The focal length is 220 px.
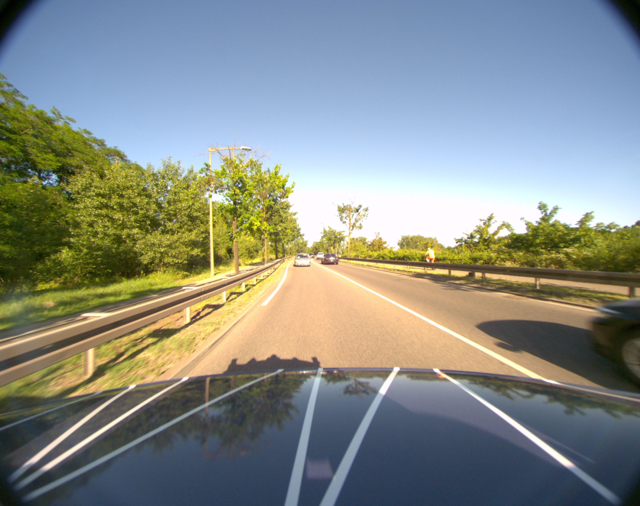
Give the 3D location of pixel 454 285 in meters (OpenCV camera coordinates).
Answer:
(5.77, 1.28, 9.73)

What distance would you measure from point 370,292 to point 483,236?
12.9m

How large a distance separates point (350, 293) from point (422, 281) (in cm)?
462

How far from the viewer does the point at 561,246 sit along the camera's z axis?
35.9 feet

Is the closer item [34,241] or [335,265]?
[34,241]

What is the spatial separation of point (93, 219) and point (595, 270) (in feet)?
79.8

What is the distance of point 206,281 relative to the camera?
43.0 feet

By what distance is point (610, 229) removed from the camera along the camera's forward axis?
9948 millimetres

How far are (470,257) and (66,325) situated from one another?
18984mm

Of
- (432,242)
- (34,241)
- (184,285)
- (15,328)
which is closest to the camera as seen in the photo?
(15,328)

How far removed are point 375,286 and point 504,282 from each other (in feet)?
17.9

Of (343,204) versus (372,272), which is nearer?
(372,272)

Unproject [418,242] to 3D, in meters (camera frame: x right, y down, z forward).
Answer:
(12.89, -1.68, 29.84)

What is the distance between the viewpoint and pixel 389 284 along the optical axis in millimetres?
10928

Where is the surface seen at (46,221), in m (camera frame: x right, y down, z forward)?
(-9.74, -1.20, 7.98)

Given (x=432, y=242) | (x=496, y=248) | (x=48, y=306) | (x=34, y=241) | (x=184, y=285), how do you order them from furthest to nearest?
(x=432, y=242) > (x=496, y=248) > (x=184, y=285) > (x=34, y=241) > (x=48, y=306)

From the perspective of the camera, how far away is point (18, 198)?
37.8 ft

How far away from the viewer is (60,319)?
5570 millimetres

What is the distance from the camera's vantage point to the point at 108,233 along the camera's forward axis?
12.1 meters

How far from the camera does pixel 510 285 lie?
9.01 m

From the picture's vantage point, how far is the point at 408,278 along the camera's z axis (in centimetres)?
1264

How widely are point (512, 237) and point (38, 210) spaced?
75.9 feet
